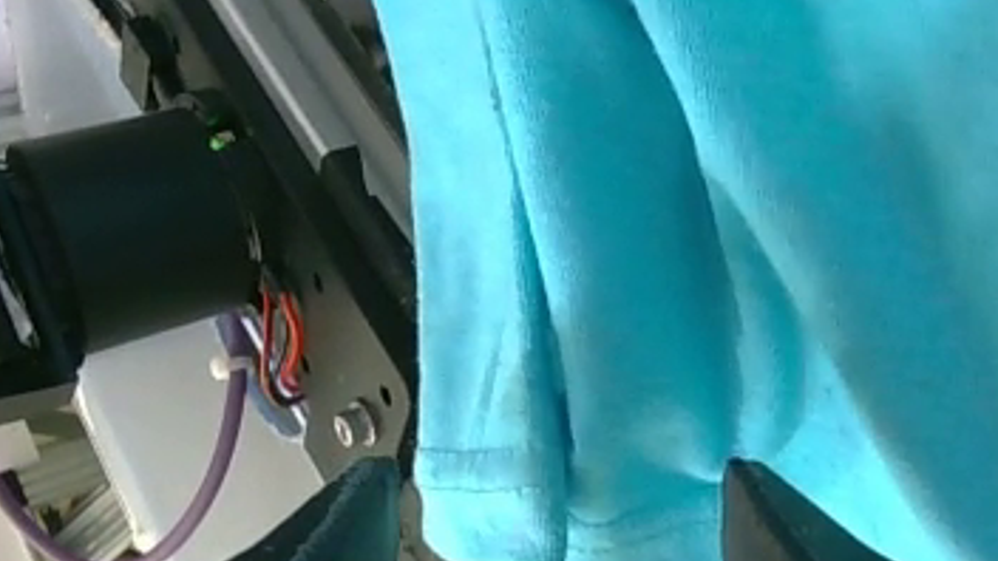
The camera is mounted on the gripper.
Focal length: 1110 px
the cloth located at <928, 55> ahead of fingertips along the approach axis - 33 mm
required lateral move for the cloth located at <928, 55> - right
